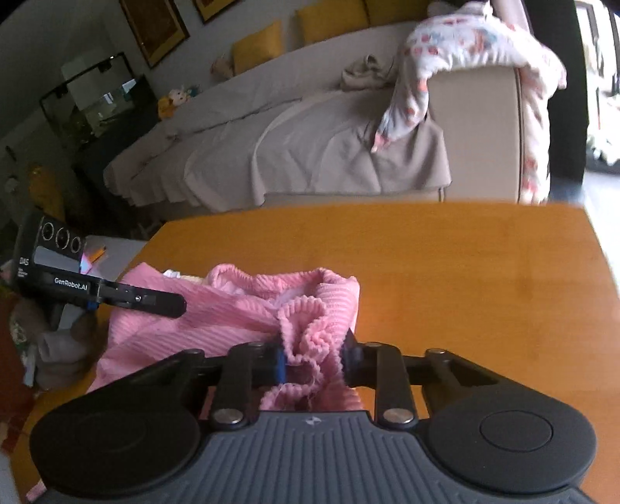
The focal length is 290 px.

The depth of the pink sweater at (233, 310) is 15.3 cm.
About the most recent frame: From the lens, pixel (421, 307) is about 17.8 cm away.
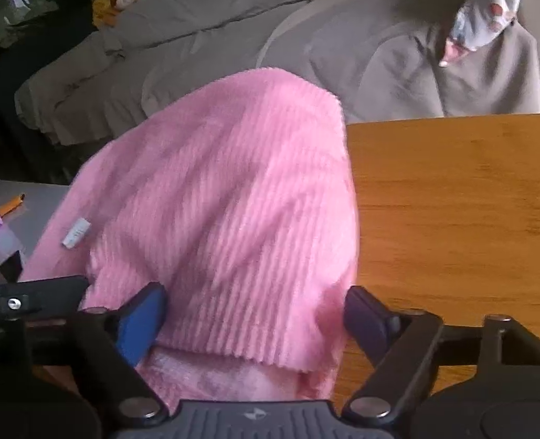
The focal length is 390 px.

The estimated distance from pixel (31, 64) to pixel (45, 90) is 33.3 cm.
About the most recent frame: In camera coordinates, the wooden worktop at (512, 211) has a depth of 17.0 cm.
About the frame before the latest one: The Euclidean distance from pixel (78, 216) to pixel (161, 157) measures 112.1 cm.
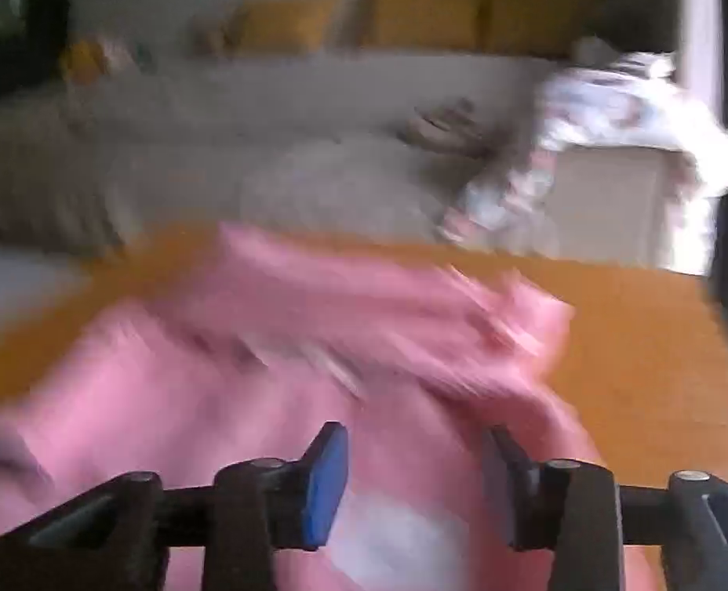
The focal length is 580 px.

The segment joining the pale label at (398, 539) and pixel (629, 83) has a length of 92.8 cm.
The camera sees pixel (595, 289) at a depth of 49.1 cm.
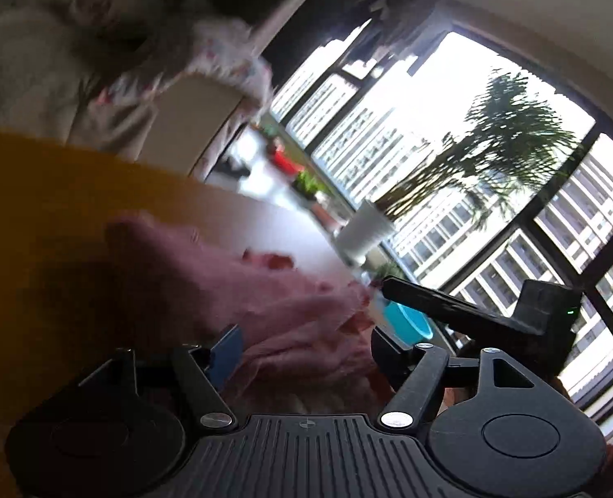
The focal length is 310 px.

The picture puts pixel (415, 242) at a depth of 221.8 cm.
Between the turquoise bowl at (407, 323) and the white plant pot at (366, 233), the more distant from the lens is the white plant pot.
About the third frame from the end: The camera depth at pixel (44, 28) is 198.6 cm.
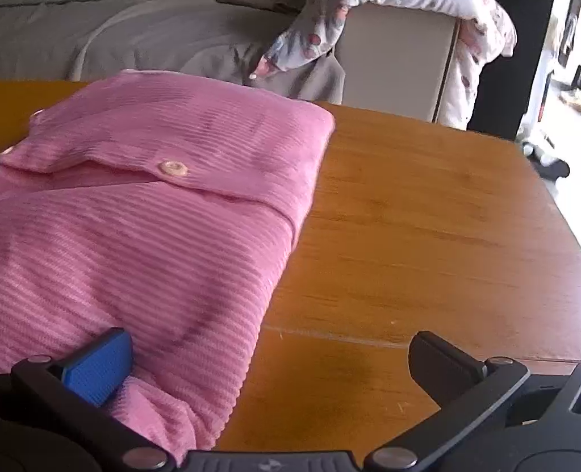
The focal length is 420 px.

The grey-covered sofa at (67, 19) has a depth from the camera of 103.6 cm.
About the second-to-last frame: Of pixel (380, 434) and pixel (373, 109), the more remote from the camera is pixel (373, 109).
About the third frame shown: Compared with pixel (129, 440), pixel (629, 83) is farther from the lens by 60.3 cm.
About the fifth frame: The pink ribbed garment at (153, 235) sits 15.6 cm from the camera.
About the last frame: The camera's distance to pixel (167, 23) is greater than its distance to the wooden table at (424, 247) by 71.4 cm.
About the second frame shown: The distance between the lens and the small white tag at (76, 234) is 20.2 cm.
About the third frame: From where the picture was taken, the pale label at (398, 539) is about 23.7 cm away.
